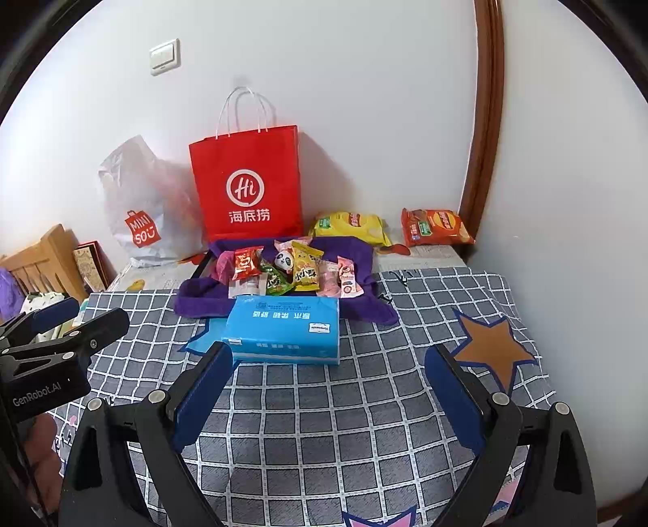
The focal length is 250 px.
- Camera-to-spot at (x=490, y=388) range?
- Estimated at 272 mm.
- For this image, is the spot at (x=484, y=218) less than 1000 mm away from the camera? True or false?
- True
- Would you say the spot at (x=505, y=180) sits under 280 mm away from the camera? True or false?
- False
- Answer this for the image: the spot at (x=253, y=78) closer to the camera than the spot at (x=402, y=242)? True or false?
- True
- Estimate the distance between the camera and the spot at (x=450, y=119).
- It's about 490 mm away.
- I'd like to know the distance between the spot at (x=490, y=388) and the spot at (x=505, y=180).
- About 493 mm.
- Could you tell me how far apart the spot at (x=484, y=218) and the spot at (x=501, y=195) really are?
- I get 101 mm.
- need distance the spot at (x=450, y=119) to the spot at (x=402, y=242)
- Roughly 358 mm in a straight line.
